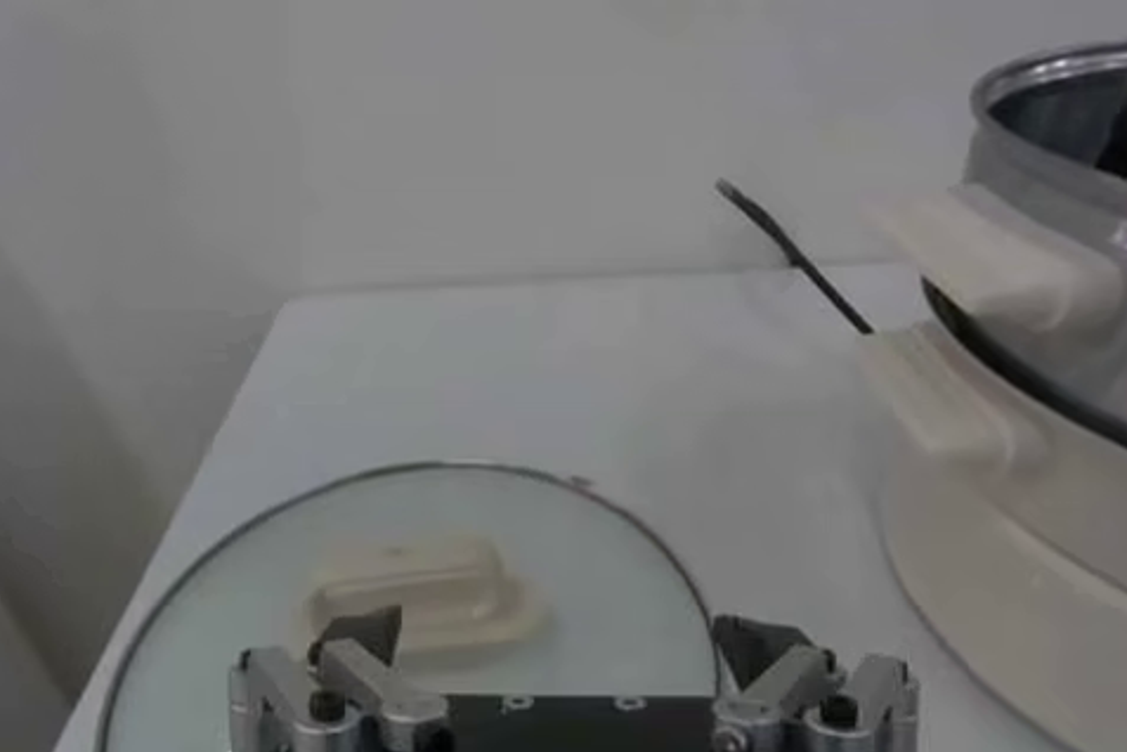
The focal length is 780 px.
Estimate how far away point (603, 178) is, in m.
0.632
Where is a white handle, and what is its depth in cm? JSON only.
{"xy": [1012, 270], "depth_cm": 24.5}
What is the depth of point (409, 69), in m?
0.578
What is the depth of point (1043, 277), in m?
0.240
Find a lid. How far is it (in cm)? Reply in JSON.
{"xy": [622, 639], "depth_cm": 37.1}
